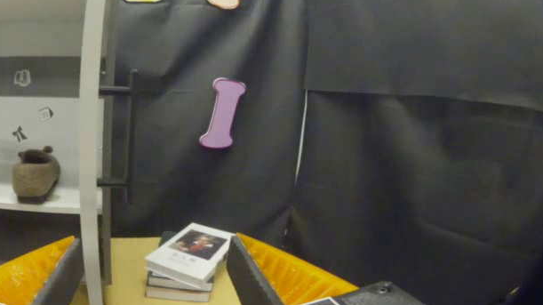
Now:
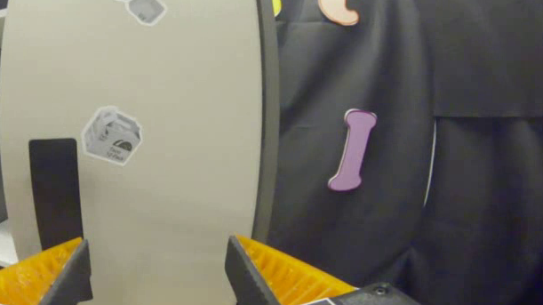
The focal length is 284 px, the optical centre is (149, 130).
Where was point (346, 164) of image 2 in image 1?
[215, 125]
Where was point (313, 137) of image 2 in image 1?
[184, 101]
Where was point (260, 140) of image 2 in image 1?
[100, 84]
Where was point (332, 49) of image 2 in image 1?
[209, 28]
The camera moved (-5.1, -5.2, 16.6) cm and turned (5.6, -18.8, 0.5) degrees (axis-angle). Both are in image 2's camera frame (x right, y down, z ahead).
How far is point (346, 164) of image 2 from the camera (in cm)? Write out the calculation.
Same point in image 1: (215, 125)
Lens distortion: too large to triangulate
Depth by eye ≈ 75.4 cm
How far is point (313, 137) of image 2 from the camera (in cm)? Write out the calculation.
Same point in image 1: (184, 101)
Lens distortion: too large to triangulate
Depth by eye ≈ 78.0 cm
